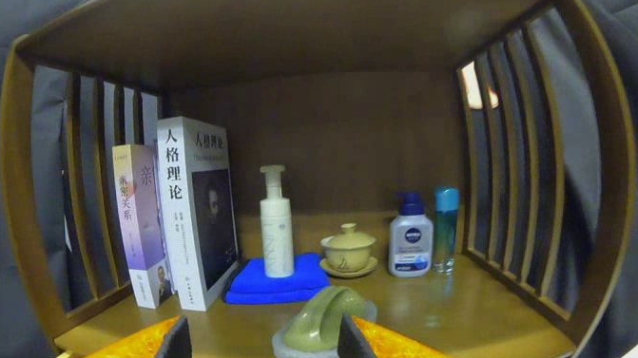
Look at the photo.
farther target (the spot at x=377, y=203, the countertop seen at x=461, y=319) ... spot at x=377, y=203
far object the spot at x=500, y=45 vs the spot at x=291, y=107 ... spot at x=291, y=107
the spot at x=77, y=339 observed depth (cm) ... 22.0
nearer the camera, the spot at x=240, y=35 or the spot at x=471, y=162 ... spot at x=240, y=35
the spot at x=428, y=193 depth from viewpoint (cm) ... 51.1
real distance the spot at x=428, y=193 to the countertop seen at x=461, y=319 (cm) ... 26.9
